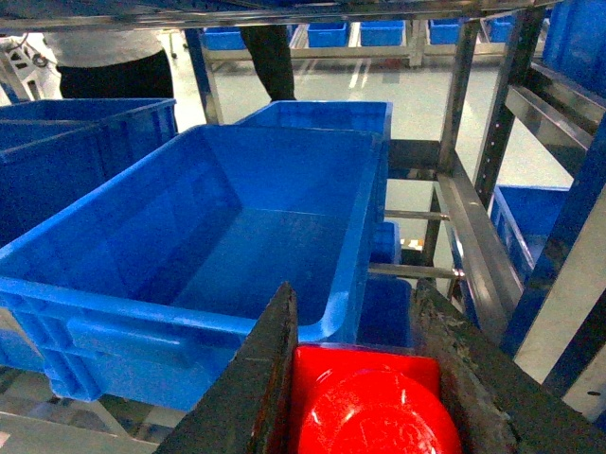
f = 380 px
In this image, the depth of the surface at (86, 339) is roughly 294 millimetres.
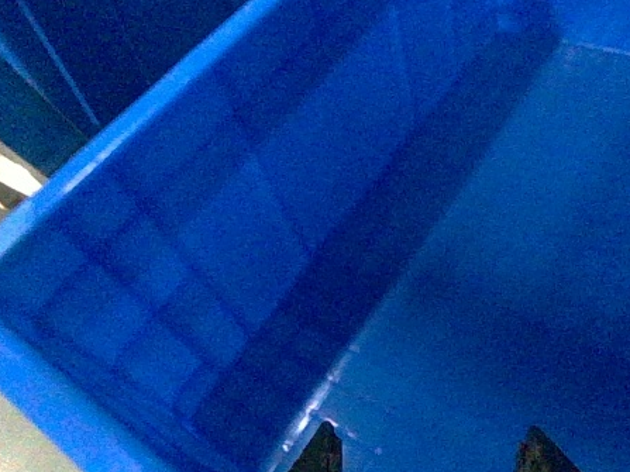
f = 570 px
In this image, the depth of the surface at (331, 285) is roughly 362 millimetres.
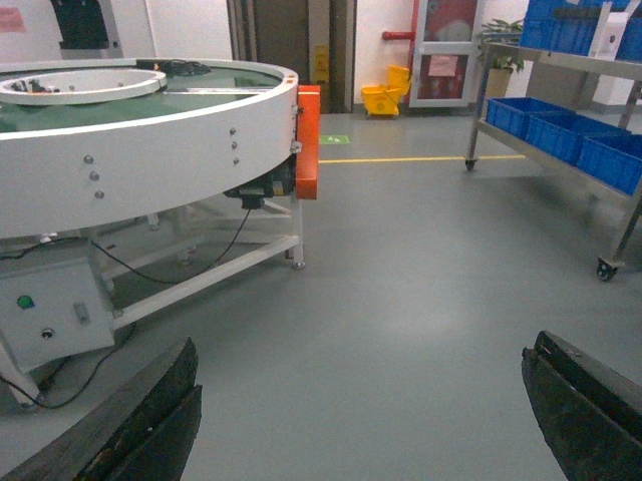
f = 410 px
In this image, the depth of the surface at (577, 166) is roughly 2080 millimetres.
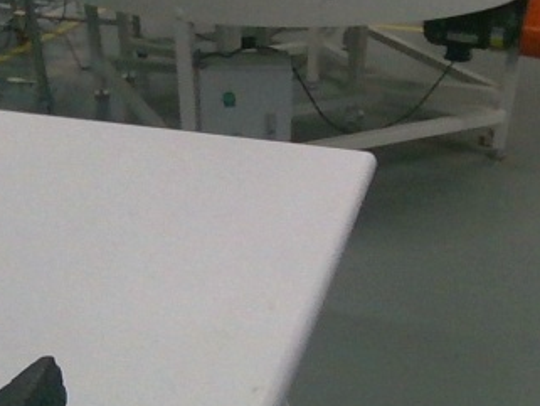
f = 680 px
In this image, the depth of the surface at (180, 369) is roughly 460 millimetres.
